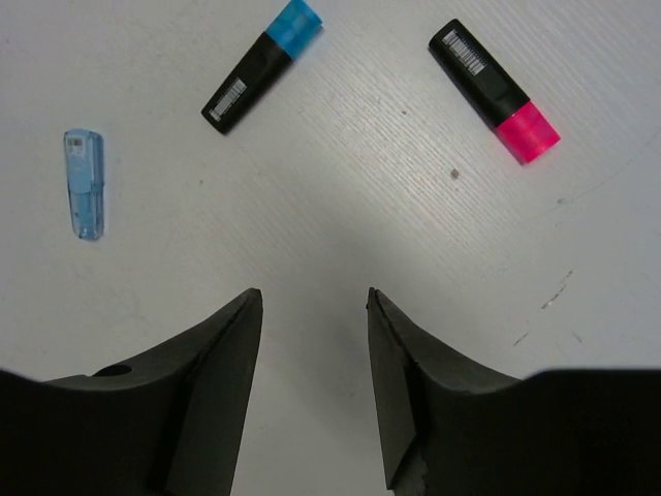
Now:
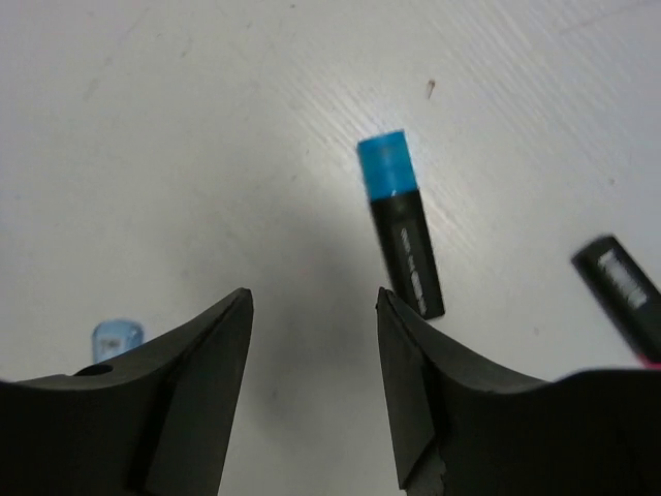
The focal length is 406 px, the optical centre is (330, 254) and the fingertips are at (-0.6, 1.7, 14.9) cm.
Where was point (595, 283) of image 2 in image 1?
[443, 61]
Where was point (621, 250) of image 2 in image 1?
[462, 29]
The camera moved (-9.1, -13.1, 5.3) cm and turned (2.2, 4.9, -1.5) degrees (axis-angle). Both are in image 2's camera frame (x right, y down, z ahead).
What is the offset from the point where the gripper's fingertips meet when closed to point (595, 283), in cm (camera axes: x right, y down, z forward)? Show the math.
Same point in image 1: (443, 61)
Lens distortion: small
Without the rotation = (443, 61) rotated by (-2.2, -4.9, 1.5) degrees = (409, 86)
Shift in y = 86 − 283 = -197 px
Pixels from centre = 86 − 254 = -168 px
Depth = (focal length × move down − pixels from centre × move ahead) / shift = (406 × (-13.1) − (-168) × 5.3) / (-197) = (-5318.6 − (-890.4)) / (-197) = -4428.2 / (-197) = 22.5 cm
Right of the camera ≈ 14.9 cm
Down from the camera ≈ 1.7 cm
Offset = (right, down, depth) − fingertips = (14.9, 1.7, 22.5) − (-0.6, 1.7, 14.9) = (15.5, 0.0, 7.6) cm
Between the fingers? no
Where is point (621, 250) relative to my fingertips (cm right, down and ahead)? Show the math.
Same point in image 1: (462, 29)
Lens distortion: small
Without the rotation = (462, 29) rotated by (-2.2, -4.9, 1.5) degrees = (428, 57)
Shift in x = 428 − 621 = -193 px
Pixels from centre = 428 − 330 = 98 px
Depth = (focal length × move right − pixels from centre × move ahead) / shift = (406 × (-9.1) − 98 × 5.3) / (-193) = (-3694.6 − 519.4) / (-193) = -4214 / (-193) = 21.8 cm
Right of the camera ≈ 15.8 cm
Down from the camera ≈ -0.2 cm
Offset = (right, down, depth) − fingertips = (15.8, -0.2, 21.8) − (-0.6, 1.7, 14.9) = (16.4, -1.9, 6.9) cm
Between the fingers? no
